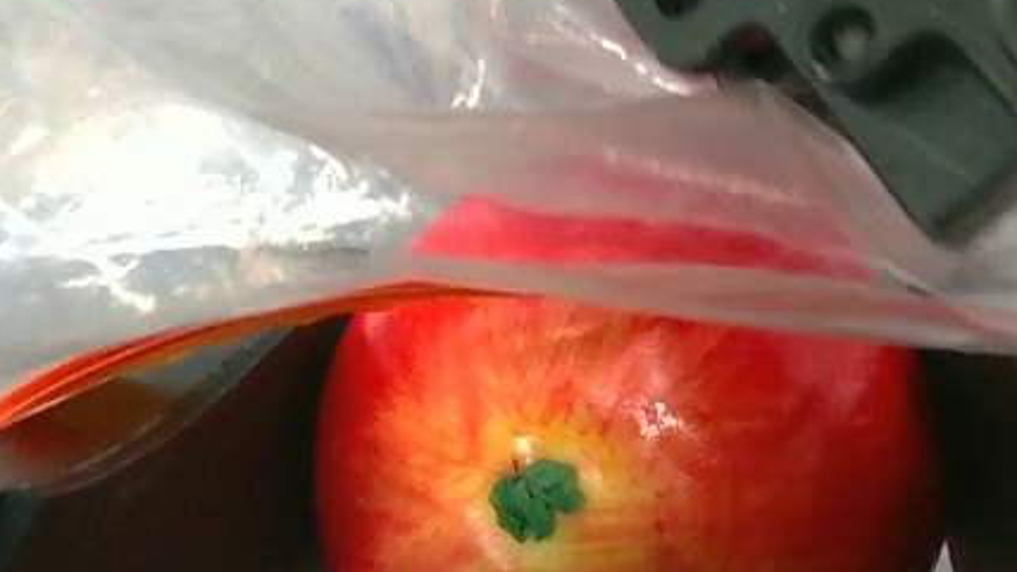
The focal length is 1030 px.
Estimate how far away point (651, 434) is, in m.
0.082
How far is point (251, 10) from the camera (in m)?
0.170
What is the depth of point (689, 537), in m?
0.081
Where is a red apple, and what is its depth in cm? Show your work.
Location: (627, 489)
Endpoints: (320, 512), (939, 512)
Apparent span = 939 - 320 = 619 px
True span: about 5.3 cm
Distance from the camera = focal length * true span / apparent span = 1030 * 5.3 / 619 = 8.8 cm
